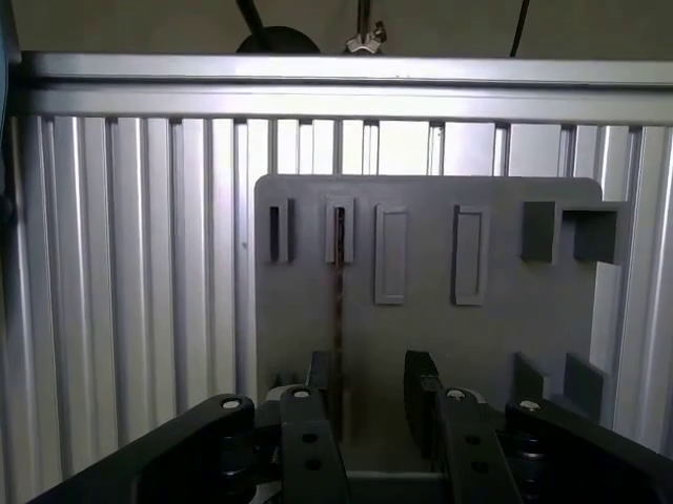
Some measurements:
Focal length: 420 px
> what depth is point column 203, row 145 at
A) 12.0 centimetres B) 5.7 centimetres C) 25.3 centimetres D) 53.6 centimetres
C
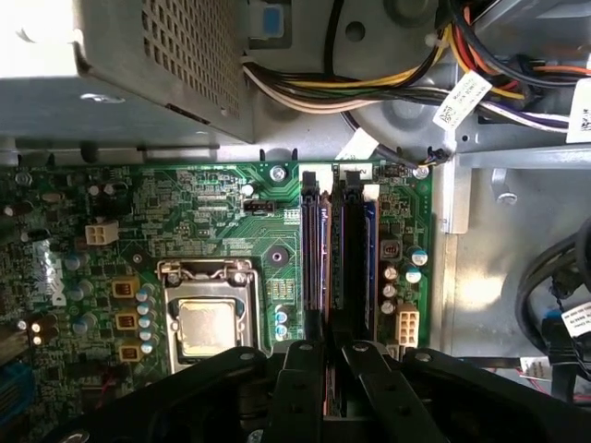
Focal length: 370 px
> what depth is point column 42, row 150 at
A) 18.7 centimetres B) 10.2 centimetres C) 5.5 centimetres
A
